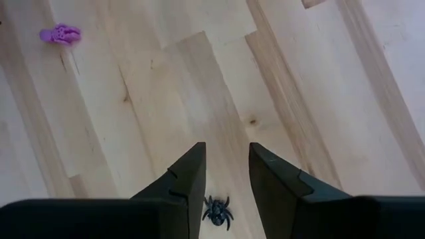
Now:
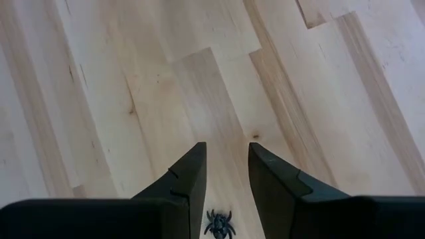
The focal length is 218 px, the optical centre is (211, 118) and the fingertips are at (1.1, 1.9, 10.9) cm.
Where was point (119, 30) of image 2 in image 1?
[111, 17]
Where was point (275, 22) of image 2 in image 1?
[271, 2]
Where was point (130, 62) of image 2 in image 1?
[123, 49]
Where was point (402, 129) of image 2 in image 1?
[402, 111]
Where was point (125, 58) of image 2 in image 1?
[117, 44]
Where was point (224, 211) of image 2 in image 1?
[222, 197]
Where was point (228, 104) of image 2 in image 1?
[223, 89]
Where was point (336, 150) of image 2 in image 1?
[334, 134]
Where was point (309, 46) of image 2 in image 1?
[306, 26]
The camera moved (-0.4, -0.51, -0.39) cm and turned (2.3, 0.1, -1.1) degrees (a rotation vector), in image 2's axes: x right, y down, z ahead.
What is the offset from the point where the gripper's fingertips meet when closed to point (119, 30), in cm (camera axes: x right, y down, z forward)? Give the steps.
Same point in image 1: (111, 17)
Lens distortion: small
Corrected for the turn = (111, 17) rotated by (-2.3, -0.1, 1.1) degrees = (114, 26)
Parallax in x = 114 - 119 = -5 px, too small to triangulate
Depth ≈ 21.3 cm
Right of the camera ≈ -9.1 cm
Down from the camera ≈ -8.8 cm
From the fingertips = (right, down, depth) - fingertips = (-9.1, -8.8, 21.3) - (1.1, 1.9, 10.9) = (-10.2, -10.7, 10.4) cm
Between the fingers? no
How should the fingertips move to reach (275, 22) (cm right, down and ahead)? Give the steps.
Same point in image 1: (271, 2)
Lens distortion: small
Corrected for the turn = (271, 2) rotated by (-2.3, -0.1, 1.1) degrees = (271, 14)
Parallax in y = 14 - 22 = -8 px, too small to triangulate
Depth ≈ 19.6 cm
Right of the camera ≈ 5.8 cm
Down from the camera ≈ -8.8 cm
From the fingertips = (right, down, depth) - fingertips = (5.8, -8.8, 19.6) - (1.1, 1.9, 10.9) = (4.7, -10.7, 8.7) cm
Between the fingers? no
